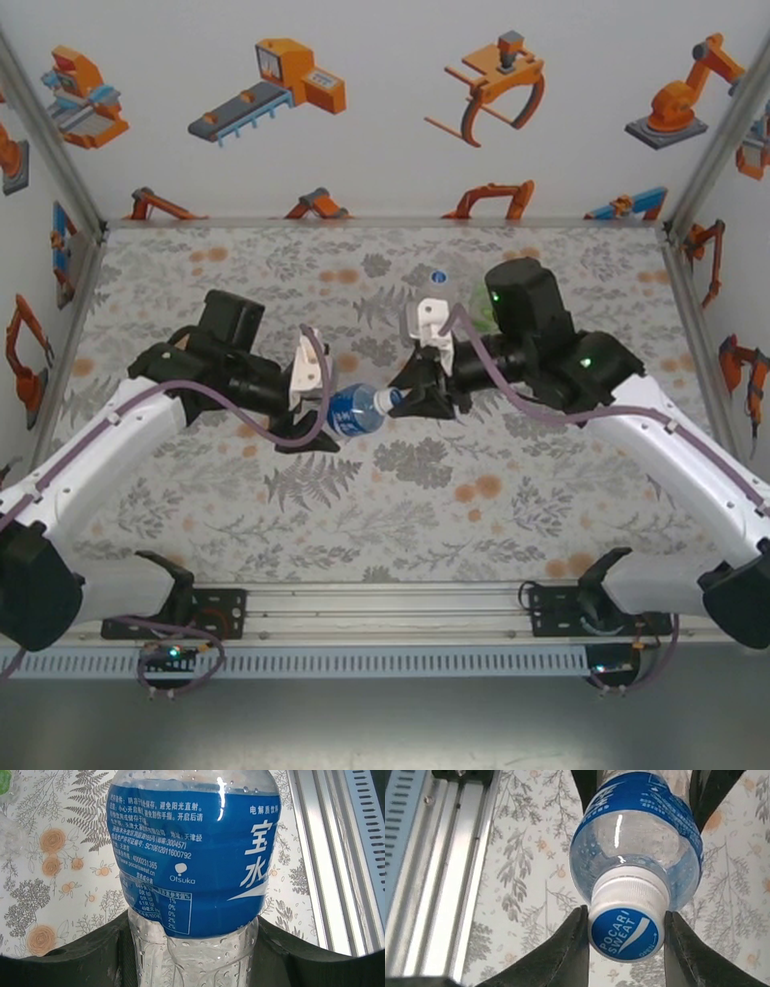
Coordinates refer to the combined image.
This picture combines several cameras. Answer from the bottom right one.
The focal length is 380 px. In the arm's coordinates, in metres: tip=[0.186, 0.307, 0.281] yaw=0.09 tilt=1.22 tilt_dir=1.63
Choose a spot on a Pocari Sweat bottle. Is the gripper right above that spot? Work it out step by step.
Pocari Sweat bottle: pixel (636, 838)
Where the gripper would land: (629, 919)
Gap right in the picture ~ 0.002 m
Gap up in the picture ~ 0.033 m
Picture right, in the arm's axes = (cos(yaw), sin(yaw)) = (cos(0.09), sin(0.09)) = (0.996, 0.090)
Picture up, in the arm's axes = (-sin(yaw), cos(yaw)) = (-0.090, 0.996)
Move = gap right * picture right + gap up * picture up = 0.002 * (0.996, 0.090) + 0.033 * (-0.090, 0.996) = (-0.001, 0.033) m
Target = tip + move = (0.186, 0.307) + (-0.001, 0.033) = (0.185, 0.340) m
Distance to move = sqrt((-0.001)**2 + 0.033**2) = 0.033 m
Lined up (within 0.02 m)? 0.033 >= 0.02, so no
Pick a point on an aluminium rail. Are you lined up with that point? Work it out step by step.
Aluminium rail: pixel (439, 862)
Where the gripper would land: (629, 919)
Gap right in the picture ~ -0.195 m
Gap up in the picture ~ 0.120 m
Picture right, in the arm's axes = (cos(yaw), sin(yaw)) = (cos(0.09), sin(0.09)) = (0.996, 0.090)
Picture up, in the arm's axes = (-sin(yaw), cos(yaw)) = (-0.090, 0.996)
Move = gap right * picture right + gap up * picture up = -0.195 * (0.996, 0.090) + 0.120 * (-0.090, 0.996) = (-0.205, 0.102) m
Target = tip + move = (0.186, 0.307) + (-0.205, 0.102) = (-0.019, 0.409) m
Distance to move = sqrt((-0.205)**2 + 0.102**2) = 0.229 m
Lined up (within 0.02 m)? 0.229 >= 0.02, so no
